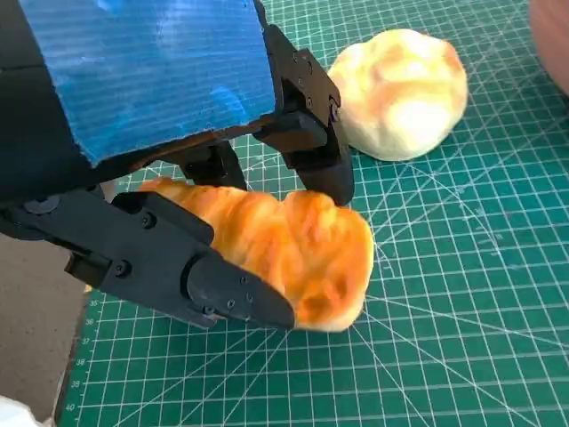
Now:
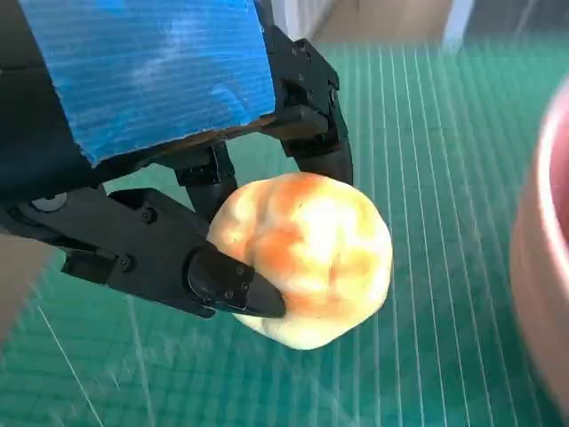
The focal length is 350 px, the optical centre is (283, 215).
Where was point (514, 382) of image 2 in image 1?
[543, 123]
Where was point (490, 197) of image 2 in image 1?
[496, 14]
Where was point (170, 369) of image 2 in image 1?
[260, 170]
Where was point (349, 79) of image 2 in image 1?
out of view
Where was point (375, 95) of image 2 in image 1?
out of view
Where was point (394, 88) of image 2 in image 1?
out of view
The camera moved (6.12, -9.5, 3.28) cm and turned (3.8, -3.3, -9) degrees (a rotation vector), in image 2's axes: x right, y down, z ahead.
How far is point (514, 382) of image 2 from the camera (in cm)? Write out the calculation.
In image 1: (543, 123)
Lens distortion: small
With the camera's turn undone = (543, 123) rotated by (-3.8, 3.3, 9) degrees = (582, 188)
Disparity in y = 188 - 382 = -194 px
Pixels from centre = 188 - 215 = -27 px
Depth = (focal length * move down - pixels from centre * move ahead) / disparity = (350 * (-9.5) - (-27) * 3.28) / (-194) = (-3325 - (-88.56)) / (-194) = -3236.44 / (-194) = 16.7 cm
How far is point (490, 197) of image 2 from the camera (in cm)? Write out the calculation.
In image 1: (496, 14)
Lens distortion: small
With the camera's turn undone = (496, 14) rotated by (-3.8, 3.3, 9) degrees = (545, 74)
Disparity in y = 74 - 197 = -123 px
Pixels from centre = 74 - 215 = -141 px
Depth = (focal length * move down - pixels from centre * move ahead) / disparity = (350 * (-9.5) - (-141) * 3.28) / (-123) = (-3325 - (-462.48)) / (-123) = -2862.52 / (-123) = 23.3 cm
